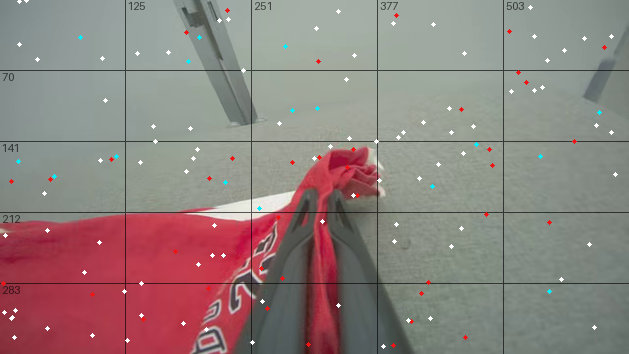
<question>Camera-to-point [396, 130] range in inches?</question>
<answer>Approx. 10.1 inches.</answer>
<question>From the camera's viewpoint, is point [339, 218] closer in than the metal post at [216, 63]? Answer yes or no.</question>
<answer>Yes.</answer>
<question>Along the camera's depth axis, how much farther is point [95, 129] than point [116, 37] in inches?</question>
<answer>Approx. 5.2 inches.</answer>
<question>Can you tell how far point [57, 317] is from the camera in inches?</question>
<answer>Approx. 5.5 inches.</answer>
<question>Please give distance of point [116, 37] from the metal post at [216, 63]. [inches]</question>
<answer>Approx. 8.3 inches.</answer>
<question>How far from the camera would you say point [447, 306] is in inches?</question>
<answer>Approx. 5.0 inches.</answer>
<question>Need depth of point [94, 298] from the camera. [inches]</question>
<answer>Approx. 5.8 inches.</answer>
